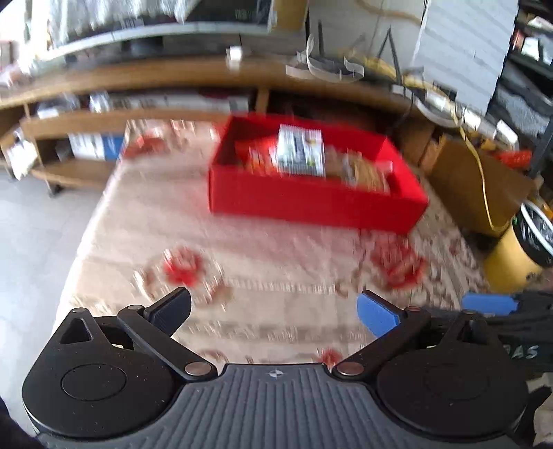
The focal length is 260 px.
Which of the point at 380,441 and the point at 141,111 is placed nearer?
the point at 380,441

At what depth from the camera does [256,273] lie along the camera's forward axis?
0.271 metres

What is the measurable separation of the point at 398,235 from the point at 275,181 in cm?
20.0

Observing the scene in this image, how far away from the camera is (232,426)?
42 millimetres

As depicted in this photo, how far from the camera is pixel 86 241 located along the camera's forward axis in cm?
25.4

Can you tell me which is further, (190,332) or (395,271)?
(395,271)

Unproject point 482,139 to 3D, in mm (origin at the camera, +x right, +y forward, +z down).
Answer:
(508, 457, -232)

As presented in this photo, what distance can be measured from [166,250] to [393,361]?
0.261m

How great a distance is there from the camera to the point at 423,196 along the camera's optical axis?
310mm

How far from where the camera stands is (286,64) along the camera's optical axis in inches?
20.72

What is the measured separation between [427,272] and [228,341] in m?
0.271

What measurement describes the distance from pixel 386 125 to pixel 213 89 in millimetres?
454

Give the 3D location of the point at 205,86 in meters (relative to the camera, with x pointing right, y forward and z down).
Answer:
(-0.155, 0.486, -0.323)

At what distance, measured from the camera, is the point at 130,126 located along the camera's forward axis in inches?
16.95

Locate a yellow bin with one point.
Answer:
[515,263]

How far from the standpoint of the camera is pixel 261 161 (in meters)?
0.325

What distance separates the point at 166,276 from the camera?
24.8 cm
